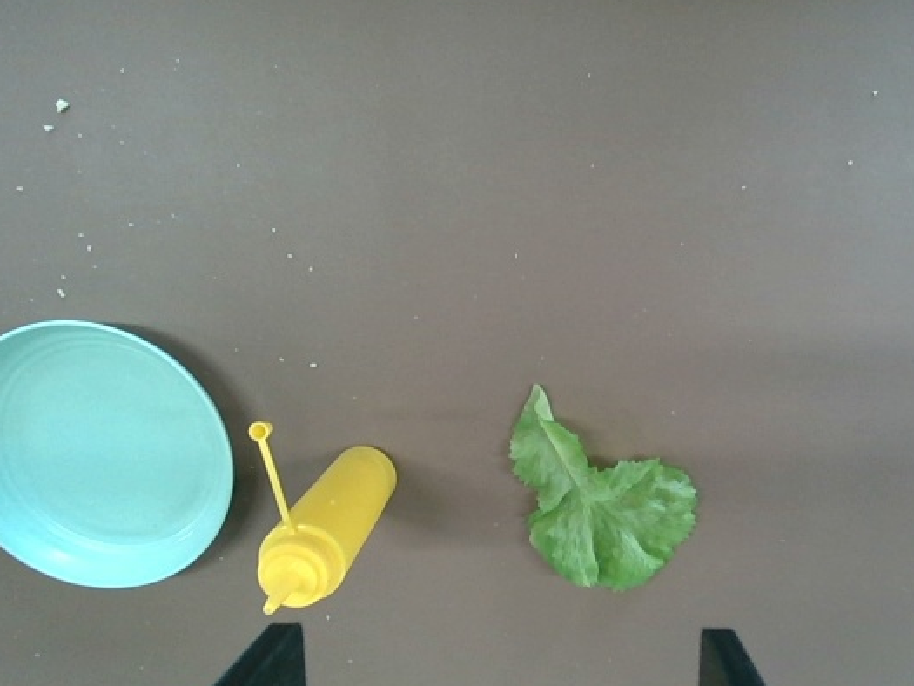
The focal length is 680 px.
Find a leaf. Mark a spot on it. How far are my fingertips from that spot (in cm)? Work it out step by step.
Where the fingertips would meet: at (508, 643), depth ≈ 16.4 cm
Leaf: at (608, 526), depth ≈ 50.1 cm
Ahead = object depth - fingertip depth = 50.1 - 16.4 = 33.7 cm
Right of the fingertips ≈ 5.2 cm
Down from the fingertips ≈ 3.6 cm
Straight-line distance = √(ahead² + right² + down²) = √(33.7² + 5.2² + 3.6²) = 34.3 cm
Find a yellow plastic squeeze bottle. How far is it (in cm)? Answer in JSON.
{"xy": [307, 556], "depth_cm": 35.3}
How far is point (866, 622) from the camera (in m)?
0.534
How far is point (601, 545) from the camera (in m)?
0.507
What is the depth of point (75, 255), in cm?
46.0
